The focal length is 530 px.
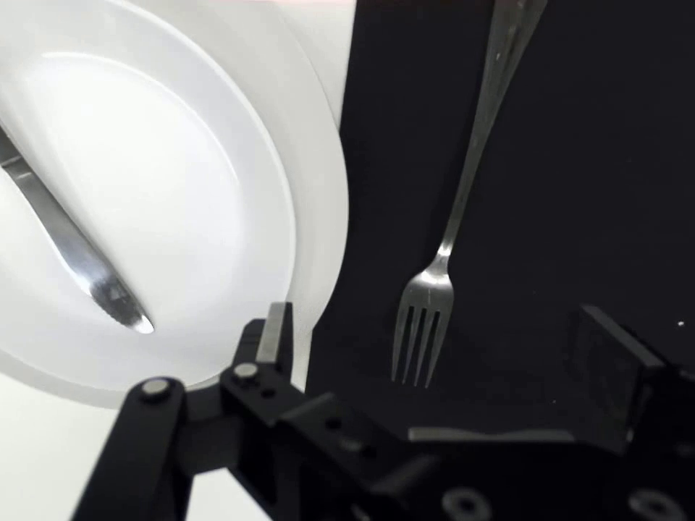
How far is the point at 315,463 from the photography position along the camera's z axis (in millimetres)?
90

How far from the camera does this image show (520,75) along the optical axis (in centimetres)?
22.1

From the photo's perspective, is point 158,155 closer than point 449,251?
Yes

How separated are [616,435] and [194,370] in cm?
23.4

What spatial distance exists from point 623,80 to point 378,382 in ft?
0.615

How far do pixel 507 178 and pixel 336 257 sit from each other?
0.279 ft

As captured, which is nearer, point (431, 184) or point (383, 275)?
point (431, 184)

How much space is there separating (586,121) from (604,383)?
12.7 centimetres

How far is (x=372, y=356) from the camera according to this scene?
28.9 cm

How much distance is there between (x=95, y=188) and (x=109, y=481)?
0.192m

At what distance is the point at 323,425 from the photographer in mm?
92

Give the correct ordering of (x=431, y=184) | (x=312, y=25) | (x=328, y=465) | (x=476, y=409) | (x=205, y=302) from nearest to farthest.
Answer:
(x=328, y=465)
(x=312, y=25)
(x=431, y=184)
(x=205, y=302)
(x=476, y=409)

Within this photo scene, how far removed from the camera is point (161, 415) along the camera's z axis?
0.321ft

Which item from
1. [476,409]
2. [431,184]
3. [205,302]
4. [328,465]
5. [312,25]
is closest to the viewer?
[328,465]

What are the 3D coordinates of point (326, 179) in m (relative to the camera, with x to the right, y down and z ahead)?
(-0.009, -0.034, 0.224)

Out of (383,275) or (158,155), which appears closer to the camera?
(158,155)

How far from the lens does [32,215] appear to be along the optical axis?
255 millimetres

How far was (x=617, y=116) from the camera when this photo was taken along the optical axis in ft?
0.737

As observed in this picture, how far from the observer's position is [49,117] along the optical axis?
23.1cm

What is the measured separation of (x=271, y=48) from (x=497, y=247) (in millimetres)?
136

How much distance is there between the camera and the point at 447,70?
0.222m

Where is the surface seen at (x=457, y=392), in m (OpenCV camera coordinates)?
(0.061, 0.073, 0.295)

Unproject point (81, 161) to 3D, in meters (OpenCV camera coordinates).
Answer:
(-0.121, -0.045, 0.239)
